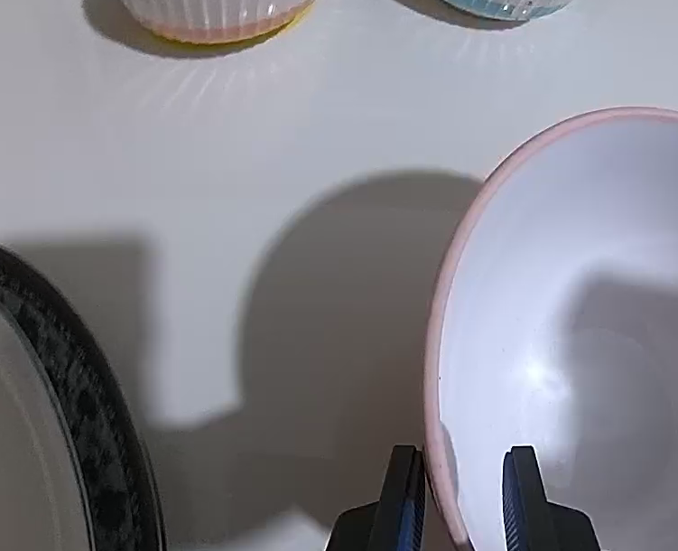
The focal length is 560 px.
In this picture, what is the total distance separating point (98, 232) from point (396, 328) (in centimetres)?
12.7

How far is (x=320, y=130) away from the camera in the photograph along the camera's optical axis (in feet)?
0.784

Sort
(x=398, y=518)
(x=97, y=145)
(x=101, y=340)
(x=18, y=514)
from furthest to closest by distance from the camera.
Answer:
(x=97, y=145) > (x=101, y=340) > (x=18, y=514) > (x=398, y=518)

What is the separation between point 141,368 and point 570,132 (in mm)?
162

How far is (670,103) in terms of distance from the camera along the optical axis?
277mm

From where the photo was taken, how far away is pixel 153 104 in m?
0.237

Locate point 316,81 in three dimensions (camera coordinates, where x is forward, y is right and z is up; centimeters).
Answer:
(24.9, -1.3, 9.0)

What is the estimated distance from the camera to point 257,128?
23.7 cm

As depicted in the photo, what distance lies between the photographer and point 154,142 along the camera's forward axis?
0.230 meters

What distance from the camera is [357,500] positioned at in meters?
0.184

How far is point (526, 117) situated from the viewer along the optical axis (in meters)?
0.255

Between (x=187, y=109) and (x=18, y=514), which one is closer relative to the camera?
(x=18, y=514)

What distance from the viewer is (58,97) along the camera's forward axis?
23.5 cm

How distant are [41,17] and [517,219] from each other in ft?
0.913

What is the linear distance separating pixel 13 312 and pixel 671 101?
34.7 cm

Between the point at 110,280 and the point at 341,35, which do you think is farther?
the point at 341,35

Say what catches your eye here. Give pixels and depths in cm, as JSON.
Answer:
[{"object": "big pink-rimmed white bowl", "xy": [660, 356], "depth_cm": 16.5}, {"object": "dark-rimmed plate", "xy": [108, 421], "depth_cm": 16.1}]

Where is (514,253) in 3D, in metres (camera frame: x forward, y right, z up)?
(0.149, 0.048, 0.006)
